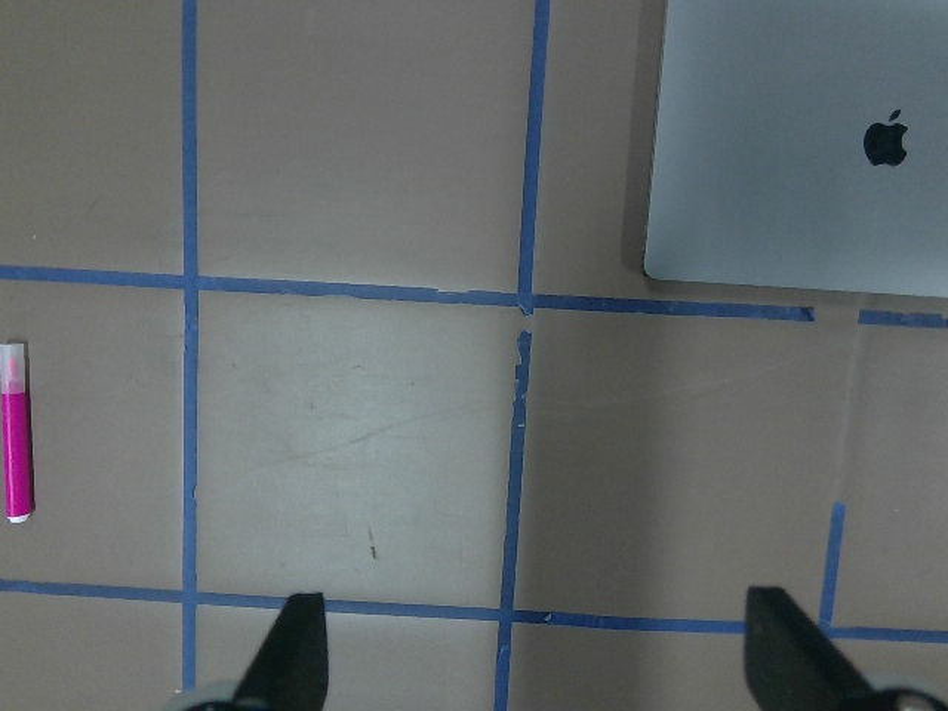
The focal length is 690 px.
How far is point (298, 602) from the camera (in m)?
0.139
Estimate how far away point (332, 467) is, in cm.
49.9
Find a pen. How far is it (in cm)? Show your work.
Pixel: (15, 399)
Edge pixels: (11, 343), (20, 522)
Span in the image = √((20 − 11)² + (522 − 343)²) = 179 px
Physical span ≈ 13.2 cm
Depth = focal length × physical span / span in the image = 690 × 13.2 / 179 = 50.9 cm
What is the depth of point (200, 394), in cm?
49.2
